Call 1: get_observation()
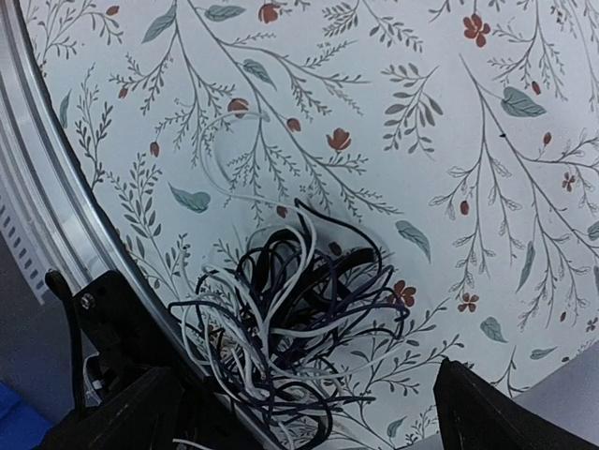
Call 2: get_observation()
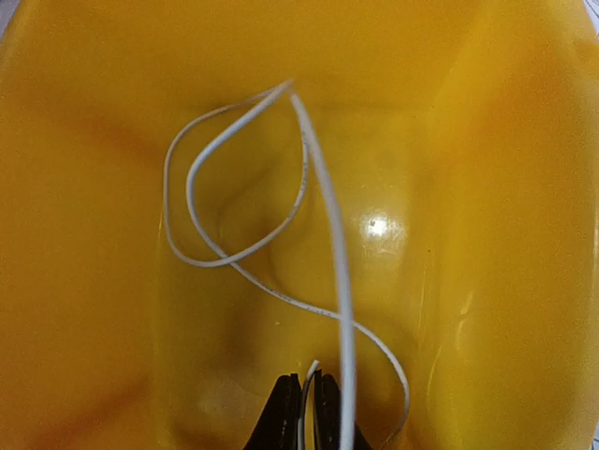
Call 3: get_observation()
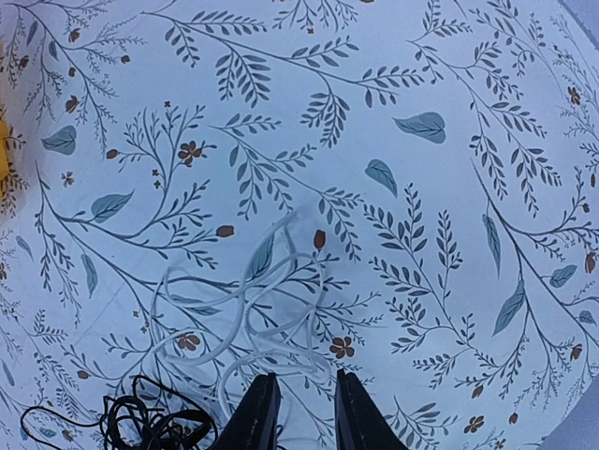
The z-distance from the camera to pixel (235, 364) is 17.1 cm.
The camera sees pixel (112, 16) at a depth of 15.9 cm.
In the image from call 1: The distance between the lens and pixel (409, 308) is 18.4 cm.
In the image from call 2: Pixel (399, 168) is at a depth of 10.2 cm.
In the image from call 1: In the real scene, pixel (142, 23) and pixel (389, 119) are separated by 15.9 cm, point to point.
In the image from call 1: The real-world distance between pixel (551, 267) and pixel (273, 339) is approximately 18.9 cm.
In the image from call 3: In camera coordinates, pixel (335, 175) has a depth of 16.7 cm.
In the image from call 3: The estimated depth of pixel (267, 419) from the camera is 7.6 cm.
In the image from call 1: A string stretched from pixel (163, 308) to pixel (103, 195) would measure 8.8 cm.
